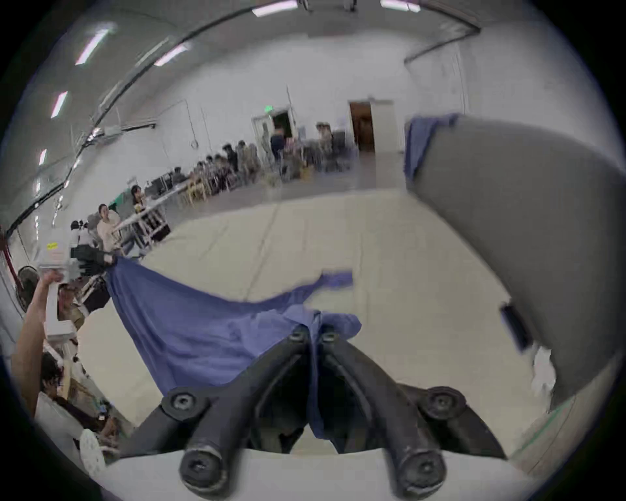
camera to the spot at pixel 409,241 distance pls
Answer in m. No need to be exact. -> 0.70 meters.
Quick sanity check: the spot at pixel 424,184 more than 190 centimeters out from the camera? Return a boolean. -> False
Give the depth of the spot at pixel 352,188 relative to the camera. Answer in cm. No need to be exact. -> 307 centimeters.
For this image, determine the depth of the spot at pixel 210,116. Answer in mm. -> 5292 millimeters.
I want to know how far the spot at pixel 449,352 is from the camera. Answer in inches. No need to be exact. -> 13 inches.
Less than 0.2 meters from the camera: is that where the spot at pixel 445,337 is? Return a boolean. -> False
